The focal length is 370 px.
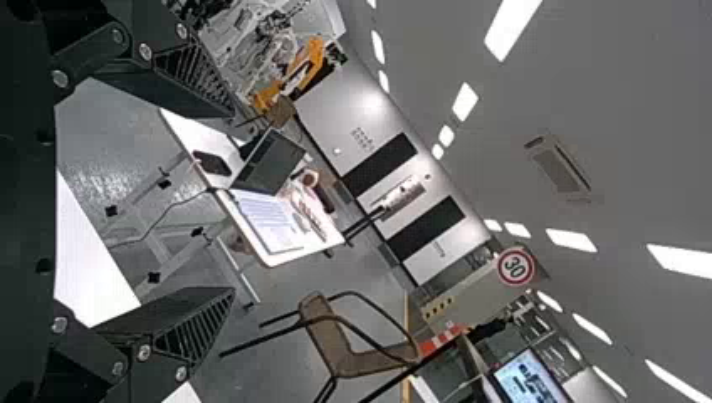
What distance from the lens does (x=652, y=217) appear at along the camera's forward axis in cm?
306.3

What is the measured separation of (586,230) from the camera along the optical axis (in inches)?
173.28

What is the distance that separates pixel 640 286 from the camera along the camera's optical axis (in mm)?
4045

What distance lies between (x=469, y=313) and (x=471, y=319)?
140mm

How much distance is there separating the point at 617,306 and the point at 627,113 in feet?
12.006

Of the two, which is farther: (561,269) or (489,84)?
(561,269)

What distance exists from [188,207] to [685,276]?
4.135 meters

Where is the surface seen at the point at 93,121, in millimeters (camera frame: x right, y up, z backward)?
(-1516, 442, -2040)

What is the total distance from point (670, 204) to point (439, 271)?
696.9cm

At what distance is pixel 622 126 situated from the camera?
8.870 feet

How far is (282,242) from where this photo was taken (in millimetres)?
1214

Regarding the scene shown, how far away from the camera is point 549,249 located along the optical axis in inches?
240.19

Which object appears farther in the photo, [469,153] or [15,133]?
[469,153]

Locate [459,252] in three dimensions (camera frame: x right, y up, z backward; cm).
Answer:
(252.7, -137.3, -945.3)

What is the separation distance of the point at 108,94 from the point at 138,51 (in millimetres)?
2825

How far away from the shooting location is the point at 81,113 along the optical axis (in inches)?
78.78

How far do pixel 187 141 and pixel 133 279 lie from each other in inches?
33.08

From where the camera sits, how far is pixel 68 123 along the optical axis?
185.5cm

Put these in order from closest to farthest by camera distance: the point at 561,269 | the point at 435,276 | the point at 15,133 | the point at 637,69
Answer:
the point at 15,133, the point at 637,69, the point at 561,269, the point at 435,276

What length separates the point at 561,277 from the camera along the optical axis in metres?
6.451

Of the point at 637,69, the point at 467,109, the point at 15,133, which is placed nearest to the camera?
the point at 15,133

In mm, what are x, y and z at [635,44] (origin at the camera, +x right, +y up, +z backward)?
(1628, 925, -2149)

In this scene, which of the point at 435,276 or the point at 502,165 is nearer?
the point at 502,165
